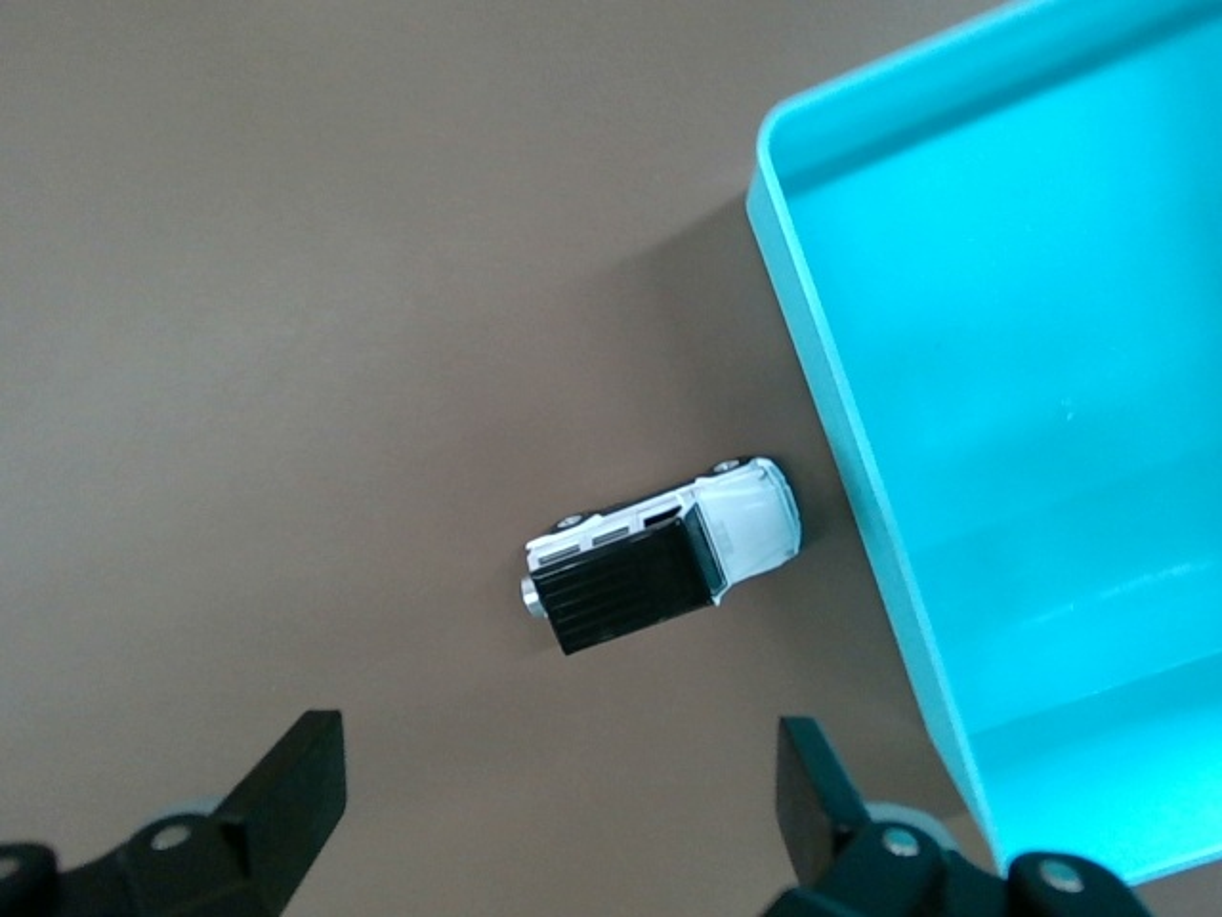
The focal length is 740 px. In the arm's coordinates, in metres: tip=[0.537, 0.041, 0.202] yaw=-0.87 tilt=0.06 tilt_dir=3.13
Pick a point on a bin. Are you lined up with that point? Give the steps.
Bin: pixel (841, 381)
Where the gripper would land: (602, 535)
Error right in the picture ≈ 0.087 m
Error up in the picture ≈ 0.071 m
Picture right, in the arm's axes = (cos(yaw), sin(yaw)) = (cos(-0.87), sin(-0.87)) = (0.645, -0.764)
Picture up, in the arm's axes = (-sin(yaw), cos(yaw)) = (0.764, 0.645)
Move = error right × picture right + error up × picture up = 0.087 × (0.645, -0.764) + 0.071 × (0.764, 0.645) = (0.110, -0.021) m
Goal = tip + move = (0.537, 0.041) + (0.110, -0.021) = (0.647, 0.020) m
Distance to move = √(0.110² + (-0.021)²) = 0.112 m
Lined up (within 0.02 m)? 0.112 ≥ 0.02, so no
